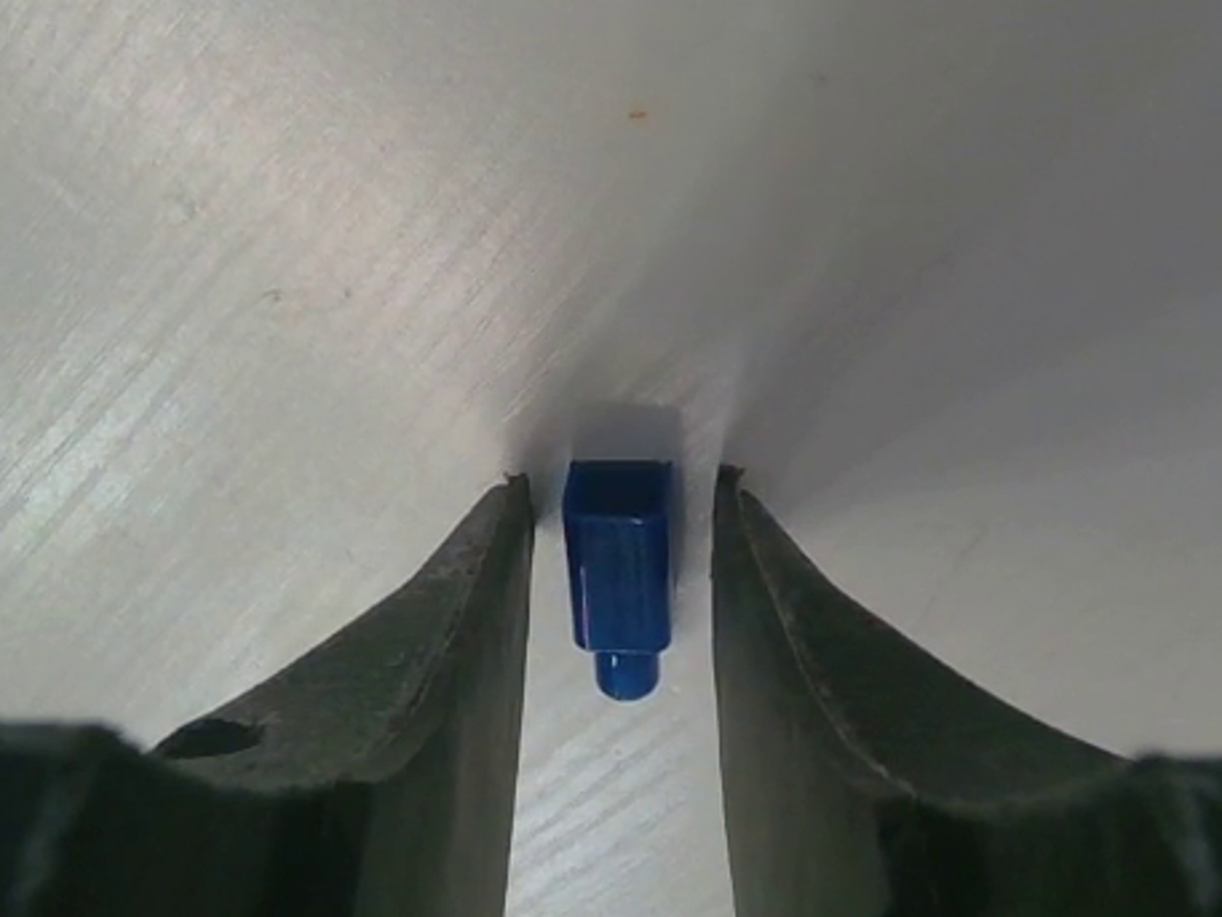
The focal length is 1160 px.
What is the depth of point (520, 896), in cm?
20.2
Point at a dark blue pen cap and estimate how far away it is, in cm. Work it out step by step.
Location: (619, 490)
Opposite edges: (570, 580), (672, 580)
Size in pixels = 672 - 570 = 102 px
Real size: about 1.3 cm
Depth = focal length * real size / size in pixels = 1160 * 1.3 / 102 = 14.8 cm
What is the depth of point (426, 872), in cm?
6.7
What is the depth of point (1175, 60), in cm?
11.5
